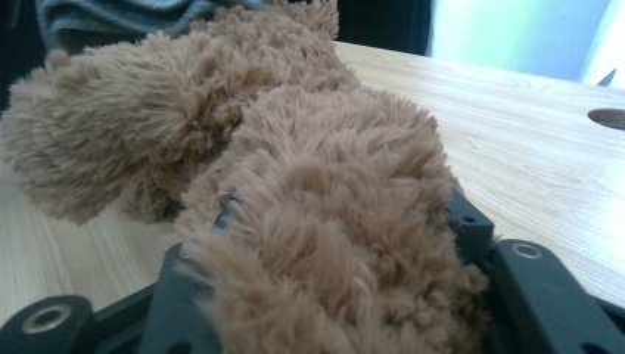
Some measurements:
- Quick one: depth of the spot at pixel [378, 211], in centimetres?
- 7.0 centimetres.
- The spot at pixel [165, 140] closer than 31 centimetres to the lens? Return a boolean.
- True
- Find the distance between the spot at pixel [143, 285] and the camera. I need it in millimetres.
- 188 millimetres.
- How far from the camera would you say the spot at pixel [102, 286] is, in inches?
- 7.4 inches.
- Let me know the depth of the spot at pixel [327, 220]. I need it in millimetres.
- 69 millimetres.
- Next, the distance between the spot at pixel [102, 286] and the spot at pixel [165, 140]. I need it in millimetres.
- 117 millimetres.
